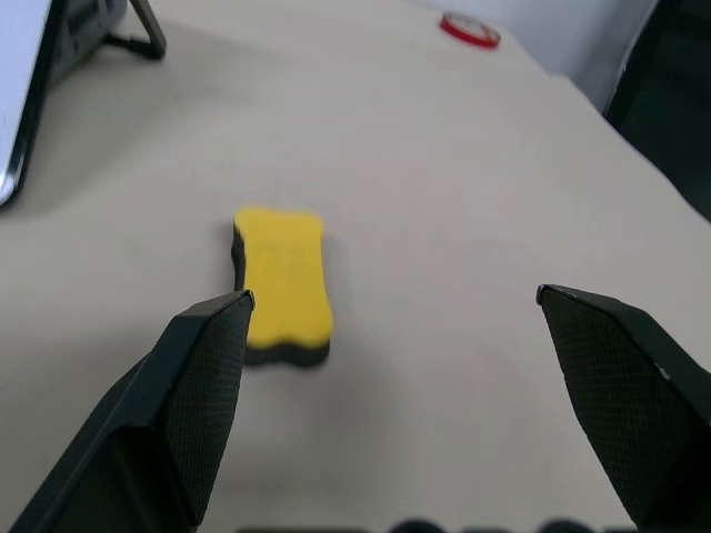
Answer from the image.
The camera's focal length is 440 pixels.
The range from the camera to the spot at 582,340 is 9 centimetres.
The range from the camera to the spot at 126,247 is 18 centimetres.
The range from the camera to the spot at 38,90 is 17 centimetres.
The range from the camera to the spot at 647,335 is 7 centimetres.
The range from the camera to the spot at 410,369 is 17 centimetres.
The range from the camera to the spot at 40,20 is 18 centimetres.
